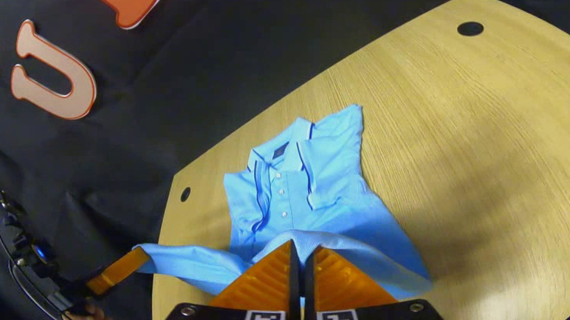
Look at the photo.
What's the camera-distance offset of the shirt at pixel (295,185) beyond the table at pixel (496,147)?

19.4 cm

what's the real distance the point at (403,261) to the table at pixel (496,147)

17.6 cm

Please determine whether the point at (353,132) is closer to the camera than the point at (479,126). (yes/no)

No

What's the distance to the point at (406,94) from the camera position?

34.2 cm

I'm trying to figure out how much farther back the point at (347,61) is than the point at (403,261). Any idea?

28.3 cm

Does the point at (396,10) appear deeper in the image than the point at (406,104)? (yes/no)

Yes

How far is the shirt at pixel (295,185) from the point at (353,132)?

13.3 cm

